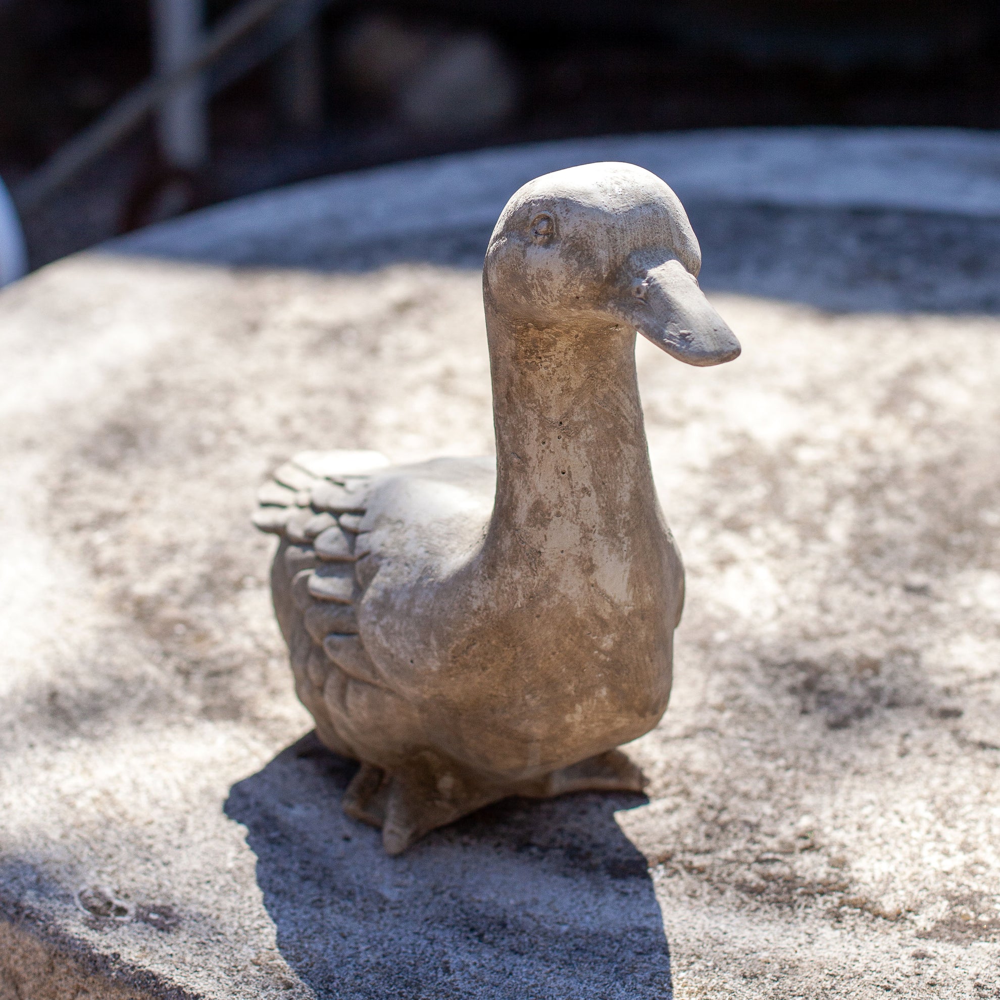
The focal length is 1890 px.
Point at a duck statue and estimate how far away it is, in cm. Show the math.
Pixel: (510, 543)
Endpoints: (390, 853), (640, 168)
Size in pixels = sqrt((640 - 390)^2 + (853 - 168)^2) = 729 px
Physical size ≈ 28.0 cm
Depth = focal length * physical size / size in pixels = 1890 * 28.0 / 729 = 72.6 cm
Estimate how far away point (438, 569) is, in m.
0.743
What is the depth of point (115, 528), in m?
1.023
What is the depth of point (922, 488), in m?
1.048
